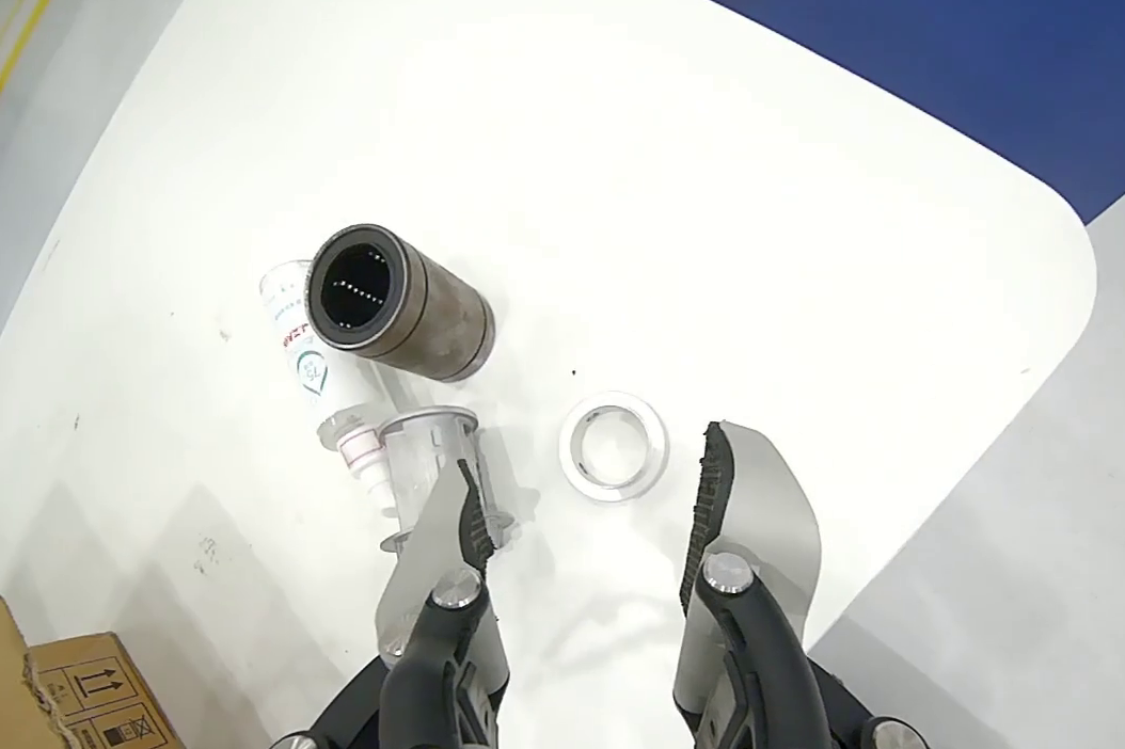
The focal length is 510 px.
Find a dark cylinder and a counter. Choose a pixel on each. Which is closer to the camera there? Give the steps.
Dark cylinder: pixel (400, 300), depth: about 19.2 cm
Counter: pixel (726, 172), depth: about 23.1 cm
Depths: 19.2 < 23.1
Answer: dark cylinder
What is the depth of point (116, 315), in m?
0.337
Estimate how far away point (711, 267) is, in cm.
23.1
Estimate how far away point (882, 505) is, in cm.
20.8
